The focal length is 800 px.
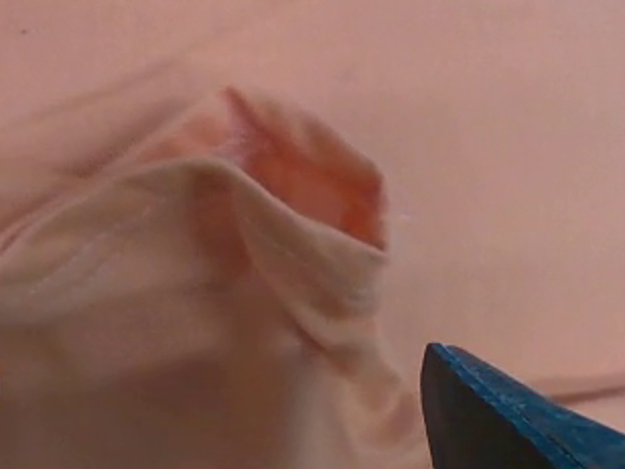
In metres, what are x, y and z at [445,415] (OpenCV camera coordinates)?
(0.023, 0.032, 0.140)

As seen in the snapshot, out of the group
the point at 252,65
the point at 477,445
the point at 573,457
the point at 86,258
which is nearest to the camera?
the point at 573,457

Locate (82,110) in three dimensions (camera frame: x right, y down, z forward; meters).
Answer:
(-0.048, -0.026, 0.164)

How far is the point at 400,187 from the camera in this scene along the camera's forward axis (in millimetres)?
192

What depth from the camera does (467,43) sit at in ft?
0.648

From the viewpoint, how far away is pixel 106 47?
0.165m

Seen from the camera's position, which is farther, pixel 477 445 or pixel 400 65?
pixel 400 65

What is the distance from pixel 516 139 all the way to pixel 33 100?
116 millimetres

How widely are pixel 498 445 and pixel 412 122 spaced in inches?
3.83

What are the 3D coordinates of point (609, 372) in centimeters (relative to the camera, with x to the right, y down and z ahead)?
(7.9, 3.7, 21.8)

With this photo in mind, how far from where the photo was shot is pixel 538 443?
98mm

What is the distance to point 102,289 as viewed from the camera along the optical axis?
0.156m

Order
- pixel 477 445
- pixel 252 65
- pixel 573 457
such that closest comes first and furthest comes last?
pixel 573 457
pixel 477 445
pixel 252 65

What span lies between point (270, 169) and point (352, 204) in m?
0.018

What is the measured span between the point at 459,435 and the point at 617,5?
134 mm

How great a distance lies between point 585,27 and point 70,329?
0.485 ft

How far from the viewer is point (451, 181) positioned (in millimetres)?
197

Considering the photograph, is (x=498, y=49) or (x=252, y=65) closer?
(x=252, y=65)

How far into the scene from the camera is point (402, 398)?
183mm

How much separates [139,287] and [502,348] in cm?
9.6

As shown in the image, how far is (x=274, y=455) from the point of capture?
0.174 meters

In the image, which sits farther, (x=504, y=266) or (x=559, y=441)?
(x=504, y=266)

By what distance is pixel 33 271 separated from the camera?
0.489 ft
